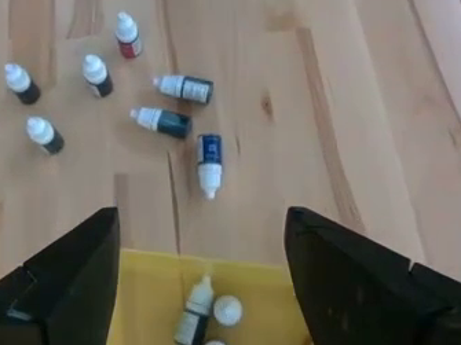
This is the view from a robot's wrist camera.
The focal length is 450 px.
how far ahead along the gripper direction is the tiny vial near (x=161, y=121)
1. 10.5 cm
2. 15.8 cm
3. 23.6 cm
3
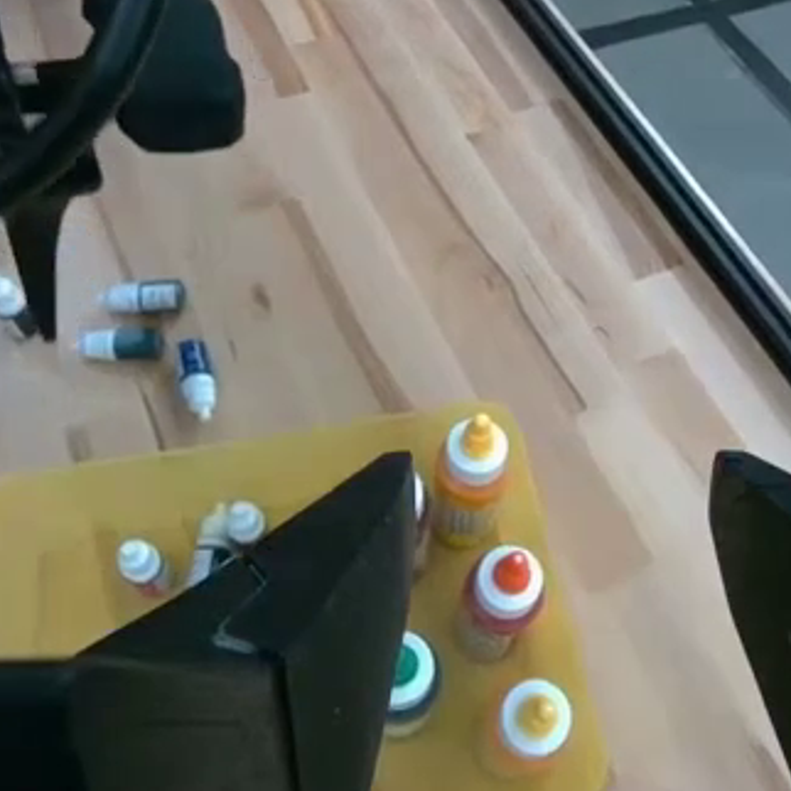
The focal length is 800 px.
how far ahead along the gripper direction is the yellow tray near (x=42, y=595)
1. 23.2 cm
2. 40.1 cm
1
